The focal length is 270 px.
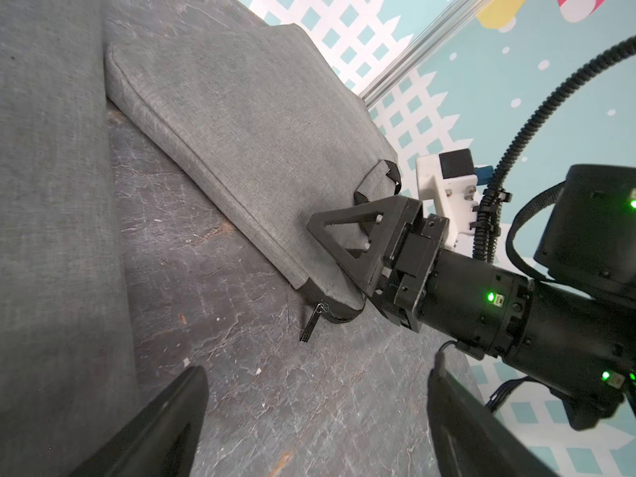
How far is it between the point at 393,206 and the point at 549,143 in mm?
443

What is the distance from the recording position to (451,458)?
84mm

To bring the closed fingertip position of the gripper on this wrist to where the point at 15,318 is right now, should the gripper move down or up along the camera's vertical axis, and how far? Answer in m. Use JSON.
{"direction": "up", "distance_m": 0.021}

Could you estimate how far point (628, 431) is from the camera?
1.244ft

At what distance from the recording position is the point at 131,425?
67 millimetres

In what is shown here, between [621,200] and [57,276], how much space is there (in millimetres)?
253

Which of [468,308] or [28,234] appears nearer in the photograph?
[28,234]

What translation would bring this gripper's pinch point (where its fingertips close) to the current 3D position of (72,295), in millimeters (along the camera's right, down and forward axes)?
(-102, -26, 15)

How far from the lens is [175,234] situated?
193 millimetres

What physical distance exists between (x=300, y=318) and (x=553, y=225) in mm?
189

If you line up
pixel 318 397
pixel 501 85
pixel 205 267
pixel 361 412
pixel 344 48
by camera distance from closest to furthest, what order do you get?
pixel 205 267
pixel 318 397
pixel 361 412
pixel 501 85
pixel 344 48

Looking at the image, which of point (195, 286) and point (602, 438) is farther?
point (602, 438)

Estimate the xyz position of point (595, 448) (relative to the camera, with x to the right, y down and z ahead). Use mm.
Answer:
(402, 285, 399)

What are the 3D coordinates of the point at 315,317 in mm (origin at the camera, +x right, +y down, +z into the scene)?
(-3, 68, 247)

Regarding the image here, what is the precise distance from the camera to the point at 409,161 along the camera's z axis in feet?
2.051

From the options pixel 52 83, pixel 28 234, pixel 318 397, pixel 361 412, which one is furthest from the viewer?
pixel 361 412

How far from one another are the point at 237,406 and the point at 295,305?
8.9 centimetres

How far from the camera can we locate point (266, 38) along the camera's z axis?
1.127 ft

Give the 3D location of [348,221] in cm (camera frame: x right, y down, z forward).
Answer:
(2.5, -1.3, 21.9)

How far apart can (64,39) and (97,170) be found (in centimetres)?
8.6

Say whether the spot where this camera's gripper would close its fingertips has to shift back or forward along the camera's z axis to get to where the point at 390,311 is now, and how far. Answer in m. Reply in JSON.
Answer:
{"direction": "forward", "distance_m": 0.095}

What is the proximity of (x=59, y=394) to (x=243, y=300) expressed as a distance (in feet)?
0.390

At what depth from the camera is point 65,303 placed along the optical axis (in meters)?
0.108

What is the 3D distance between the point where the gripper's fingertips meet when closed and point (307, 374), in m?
0.143

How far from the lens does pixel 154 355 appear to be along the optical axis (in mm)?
155

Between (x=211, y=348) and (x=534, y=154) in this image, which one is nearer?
(x=211, y=348)

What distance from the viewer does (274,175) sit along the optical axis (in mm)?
250
